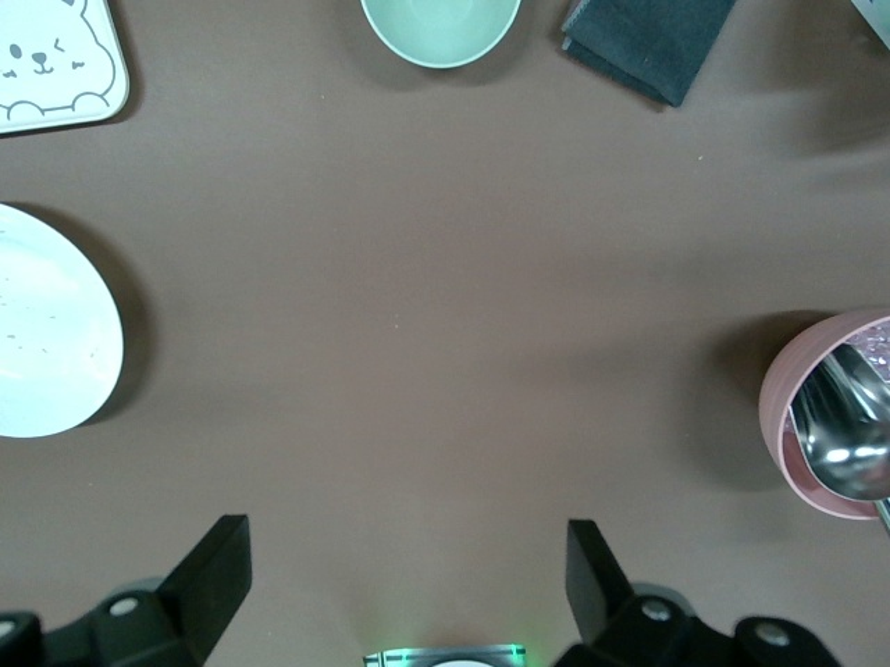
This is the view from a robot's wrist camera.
How much further along its pointing direction must the tool tip go to reach the level of the pink cup? I need it in inches. A rough figure will do. Write numbers in words.
Answer:
twelve inches
Exercise: find the lateral displacement from the fingertips to the pink cup. I need it in inches. A rough figure will do. Write numbers in words.
Answer:
right by thirteen inches
